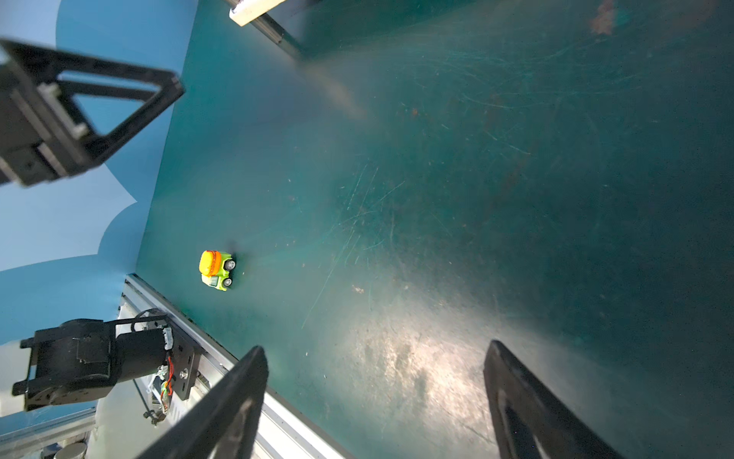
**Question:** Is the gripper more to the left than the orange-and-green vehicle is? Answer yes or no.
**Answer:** No

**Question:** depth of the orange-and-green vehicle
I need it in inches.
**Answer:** 13.6 in

